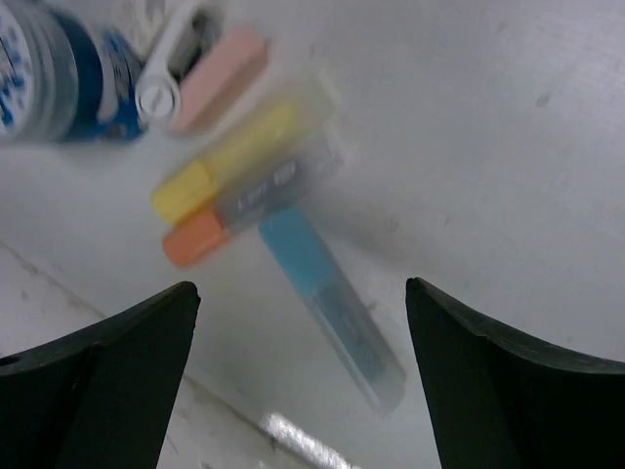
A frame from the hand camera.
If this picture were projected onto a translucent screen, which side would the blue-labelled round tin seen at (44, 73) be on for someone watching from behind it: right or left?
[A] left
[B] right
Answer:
[B]
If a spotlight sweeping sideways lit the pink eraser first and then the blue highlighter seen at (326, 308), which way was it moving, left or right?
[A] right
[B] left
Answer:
[A]
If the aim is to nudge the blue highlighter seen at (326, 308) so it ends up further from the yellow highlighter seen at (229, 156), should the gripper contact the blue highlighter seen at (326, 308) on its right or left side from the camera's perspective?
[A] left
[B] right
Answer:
[A]
